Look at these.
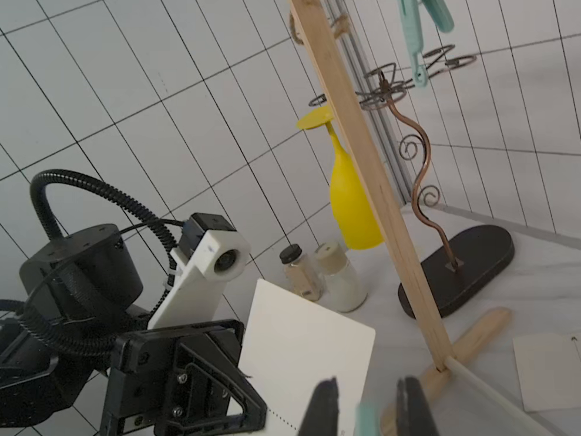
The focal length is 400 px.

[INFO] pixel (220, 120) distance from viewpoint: 78.4 cm.
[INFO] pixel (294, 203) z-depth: 86.8 cm.
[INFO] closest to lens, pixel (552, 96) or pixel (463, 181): Pixel (552, 96).
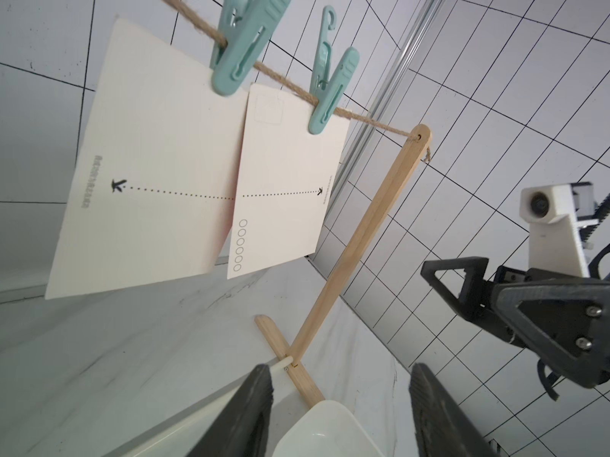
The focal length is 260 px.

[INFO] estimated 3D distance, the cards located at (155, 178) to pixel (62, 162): 34.1 cm.
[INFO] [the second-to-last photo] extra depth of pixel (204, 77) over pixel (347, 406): 51.2 cm.
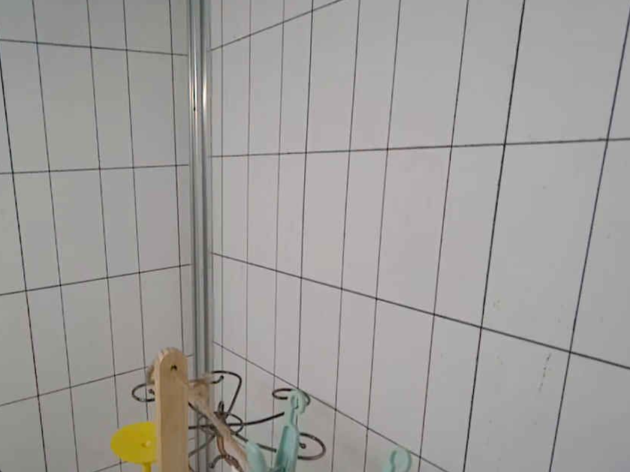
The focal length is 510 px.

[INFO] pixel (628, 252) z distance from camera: 45.0 cm.
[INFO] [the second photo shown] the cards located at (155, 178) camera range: 15.3 cm.
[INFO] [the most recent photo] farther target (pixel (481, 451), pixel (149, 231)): Pixel (149, 231).
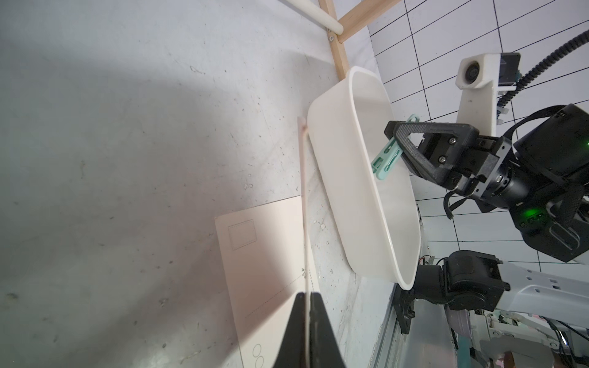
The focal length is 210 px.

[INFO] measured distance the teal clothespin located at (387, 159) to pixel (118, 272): 24.8 cm.
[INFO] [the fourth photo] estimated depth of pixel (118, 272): 9.2 cm.
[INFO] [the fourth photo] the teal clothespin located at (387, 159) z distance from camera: 24.5 cm.
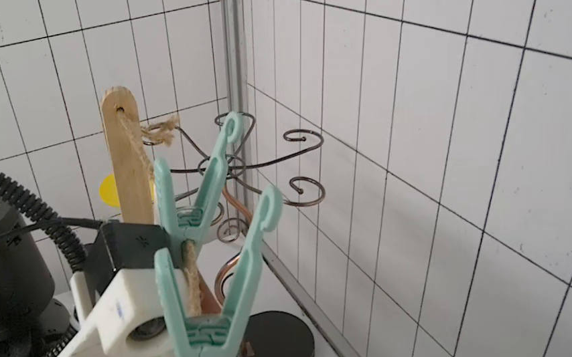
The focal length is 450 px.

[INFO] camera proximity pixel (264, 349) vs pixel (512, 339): Pixel (512, 339).
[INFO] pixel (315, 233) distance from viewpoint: 76.4 cm.
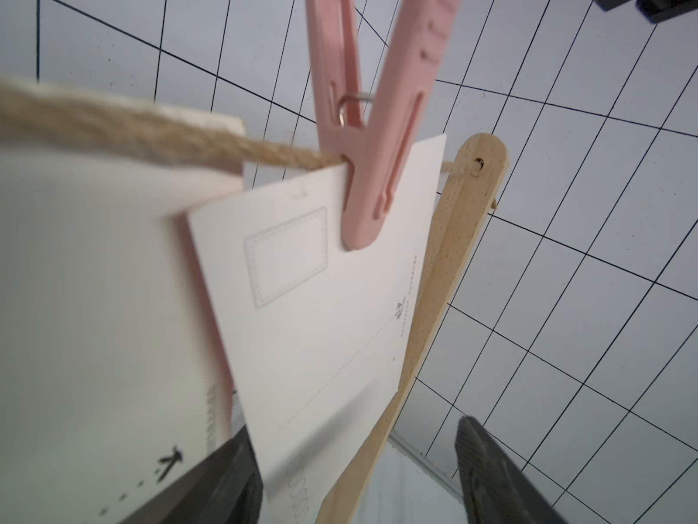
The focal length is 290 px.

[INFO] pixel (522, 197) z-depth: 44.6 cm.
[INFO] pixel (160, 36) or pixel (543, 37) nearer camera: Pixel (160, 36).
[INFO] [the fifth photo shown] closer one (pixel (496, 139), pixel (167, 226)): Pixel (167, 226).
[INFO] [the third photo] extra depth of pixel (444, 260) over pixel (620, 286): 11.0 cm.
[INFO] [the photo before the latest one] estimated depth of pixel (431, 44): 46.0 cm.
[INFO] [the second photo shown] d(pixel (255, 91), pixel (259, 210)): 8.1 cm.
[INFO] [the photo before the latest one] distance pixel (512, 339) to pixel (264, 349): 33.9 cm.
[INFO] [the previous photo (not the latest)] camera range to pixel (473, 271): 48.7 cm.
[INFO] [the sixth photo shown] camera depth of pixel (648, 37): 36.1 cm.
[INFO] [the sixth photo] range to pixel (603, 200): 39.6 cm.
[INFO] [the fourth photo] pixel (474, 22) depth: 48.1 cm.
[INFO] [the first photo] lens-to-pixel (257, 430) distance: 28.8 cm.
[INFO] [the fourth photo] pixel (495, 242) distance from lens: 56.2 cm.
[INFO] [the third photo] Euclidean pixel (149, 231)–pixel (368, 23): 45.9 cm.
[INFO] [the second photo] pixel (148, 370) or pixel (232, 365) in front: Pixel (148, 370).
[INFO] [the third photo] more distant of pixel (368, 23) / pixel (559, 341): Pixel (368, 23).
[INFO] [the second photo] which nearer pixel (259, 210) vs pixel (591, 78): Pixel (259, 210).
